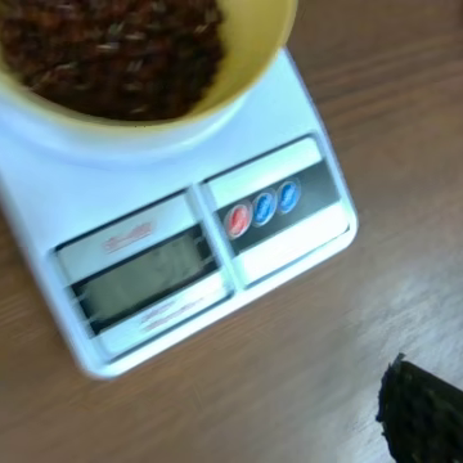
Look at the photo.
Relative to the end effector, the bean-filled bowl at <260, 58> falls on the right.
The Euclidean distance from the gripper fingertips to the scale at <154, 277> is 9.4 cm.
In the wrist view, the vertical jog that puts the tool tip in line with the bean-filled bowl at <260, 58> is 6.3 cm up.
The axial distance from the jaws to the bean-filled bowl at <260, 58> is 8.5 cm.
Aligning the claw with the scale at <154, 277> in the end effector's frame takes 1.6 cm left and 2.8 cm down.
